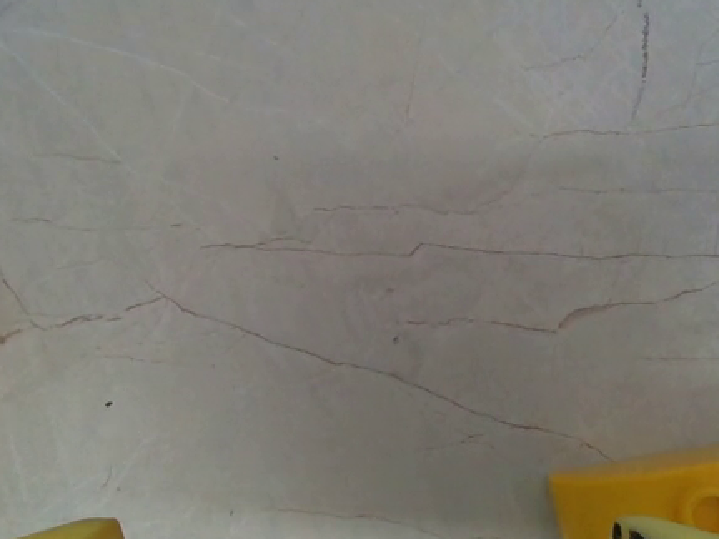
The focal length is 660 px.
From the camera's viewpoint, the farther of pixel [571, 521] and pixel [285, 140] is pixel [285, 140].
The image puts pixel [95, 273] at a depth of 15.9 centimetres.
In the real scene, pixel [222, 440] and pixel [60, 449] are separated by 4.2 centimetres, point to point.
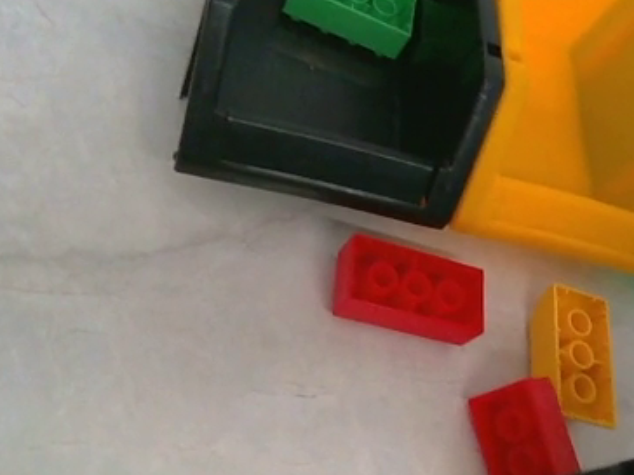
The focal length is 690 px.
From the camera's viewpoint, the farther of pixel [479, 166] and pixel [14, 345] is pixel [479, 166].
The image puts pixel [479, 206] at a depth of 29.8 centimetres.
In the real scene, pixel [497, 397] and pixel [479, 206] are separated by 8.3 centimetres, point to point.
